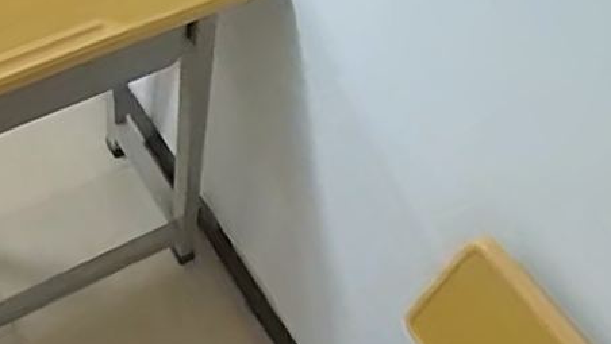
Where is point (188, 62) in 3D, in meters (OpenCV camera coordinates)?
(-0.177, -0.165, 1.183)

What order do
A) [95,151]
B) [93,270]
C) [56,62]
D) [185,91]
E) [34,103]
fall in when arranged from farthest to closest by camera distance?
[95,151] → [93,270] → [185,91] → [34,103] → [56,62]

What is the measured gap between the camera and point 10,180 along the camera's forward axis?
161.9 cm

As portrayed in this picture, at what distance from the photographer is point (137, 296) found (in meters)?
1.56

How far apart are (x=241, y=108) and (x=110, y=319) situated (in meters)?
0.56

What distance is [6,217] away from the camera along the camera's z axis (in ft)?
5.33

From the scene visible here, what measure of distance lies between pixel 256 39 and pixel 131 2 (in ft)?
0.67

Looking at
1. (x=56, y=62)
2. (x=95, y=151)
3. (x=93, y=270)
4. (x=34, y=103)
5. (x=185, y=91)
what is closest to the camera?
(x=56, y=62)

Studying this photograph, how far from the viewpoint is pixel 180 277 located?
1.57m

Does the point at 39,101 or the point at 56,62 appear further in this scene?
the point at 39,101

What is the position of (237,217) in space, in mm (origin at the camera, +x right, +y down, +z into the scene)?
(-130, 86, 1485)

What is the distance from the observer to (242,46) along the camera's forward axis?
118.5 centimetres

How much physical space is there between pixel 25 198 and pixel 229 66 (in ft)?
2.25

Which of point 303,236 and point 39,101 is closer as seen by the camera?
point 39,101

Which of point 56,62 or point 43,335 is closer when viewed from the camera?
point 56,62

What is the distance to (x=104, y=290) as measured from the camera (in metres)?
1.53

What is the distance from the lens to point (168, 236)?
1502 mm

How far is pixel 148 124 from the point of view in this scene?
1693mm

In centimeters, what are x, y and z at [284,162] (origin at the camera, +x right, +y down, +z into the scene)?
(-4.0, -1.7, 140.2)

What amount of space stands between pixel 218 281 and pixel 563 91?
714mm

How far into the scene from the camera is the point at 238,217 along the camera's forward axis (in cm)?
148.3

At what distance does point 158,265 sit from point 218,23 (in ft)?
1.92

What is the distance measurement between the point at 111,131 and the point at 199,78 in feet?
1.67
